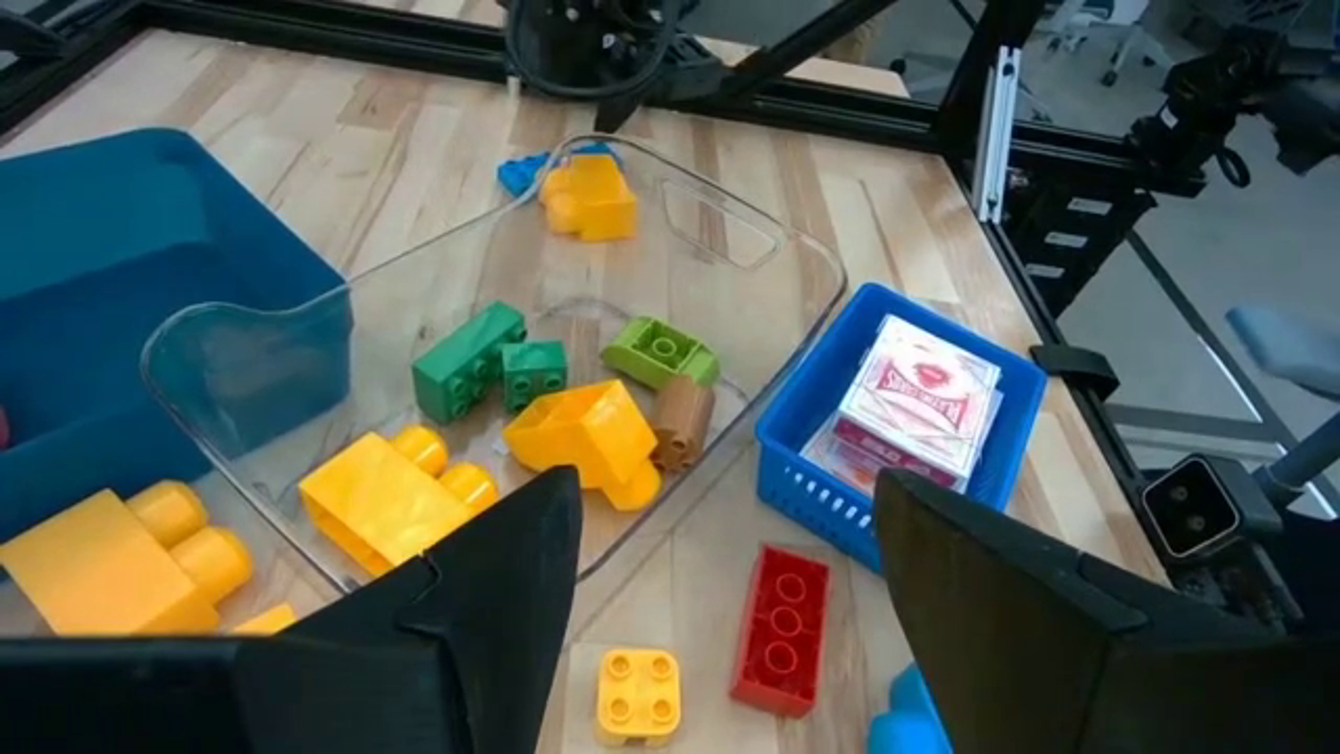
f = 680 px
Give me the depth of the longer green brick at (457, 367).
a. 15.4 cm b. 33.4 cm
b. 33.4 cm
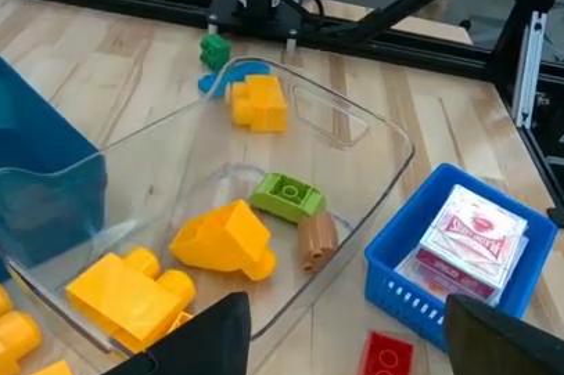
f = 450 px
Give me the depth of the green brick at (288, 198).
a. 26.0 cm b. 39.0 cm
b. 39.0 cm
